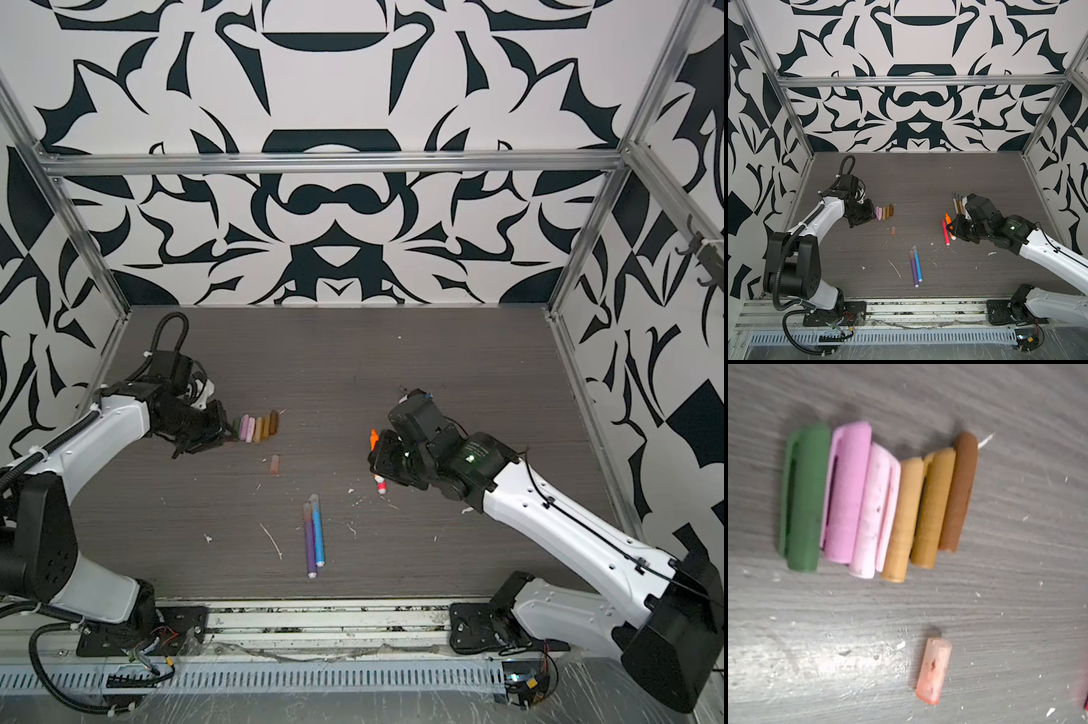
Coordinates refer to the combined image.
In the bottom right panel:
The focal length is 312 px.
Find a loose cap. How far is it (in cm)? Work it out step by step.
Position in the image: (933, 670)
Endpoints: (925, 703), (941, 638)
Span in pixels = √((941 - 925)² + (703 - 638)²) = 67 px
Real span ≈ 3.8 cm
Depth = focal length × real span / span in pixels = 312 × 3.8 / 67 = 17.7 cm
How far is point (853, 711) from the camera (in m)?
0.183
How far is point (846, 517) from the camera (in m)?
0.138
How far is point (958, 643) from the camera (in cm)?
20.8
